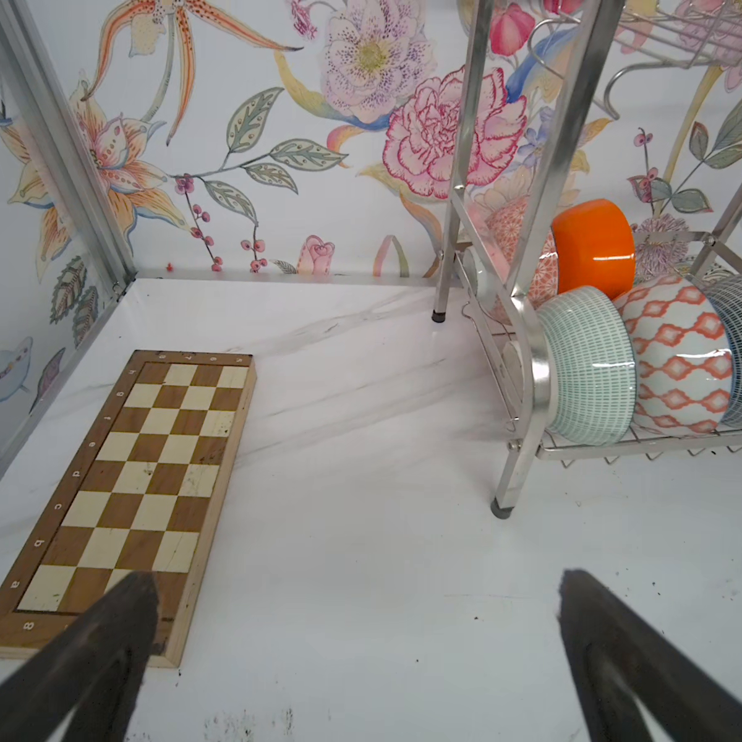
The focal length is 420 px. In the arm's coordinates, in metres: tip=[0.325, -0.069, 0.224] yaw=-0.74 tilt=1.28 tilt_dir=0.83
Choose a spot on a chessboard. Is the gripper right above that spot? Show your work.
Chessboard: at (140, 474)
Spot straight below the gripper: (359, 736)
Error right in the picture: about -0.170 m
Error up in the picture: about 0.144 m
Picture right, in the arm's axes = (cos(yaw), sin(yaw)) = (cos(-0.74), sin(-0.74)) = (0.738, -0.674)
Picture up, in the arm's axes = (-sin(yaw), cos(yaw)) = (0.674, 0.738)
Move = error right * picture right + error up * picture up = -0.170 * (0.738, -0.674) + 0.144 * (0.674, 0.738) = (-0.028, 0.221) m
New position = tip + move = (0.325, -0.069) + (-0.028, 0.221) = (0.297, 0.152) m
Distance to move = sqrt((-0.028)^2 + 0.221^2) = 0.223 m
Lined up (within 0.02 m)? 0.223 >= 0.02, so no
